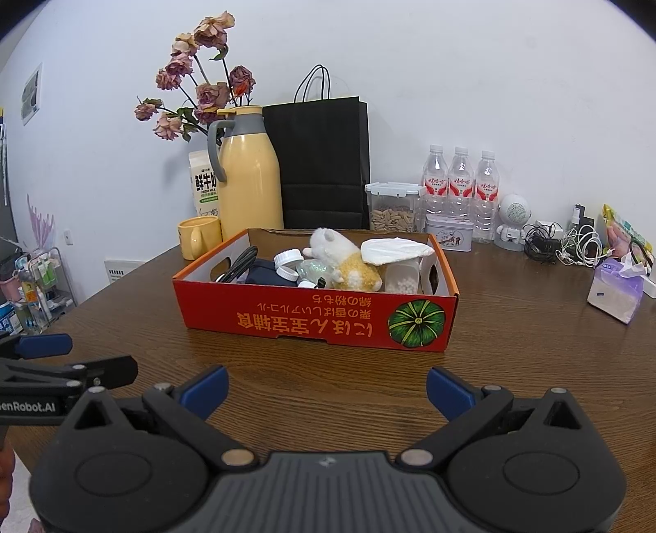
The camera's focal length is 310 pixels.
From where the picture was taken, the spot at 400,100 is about 0.616 meters away.
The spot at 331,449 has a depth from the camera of 0.218 meters.
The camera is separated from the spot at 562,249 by 0.583 meters.
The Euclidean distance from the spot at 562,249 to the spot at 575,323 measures 0.349 meters.
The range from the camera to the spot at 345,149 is 0.610 meters.
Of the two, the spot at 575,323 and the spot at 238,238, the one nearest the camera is the spot at 575,323.
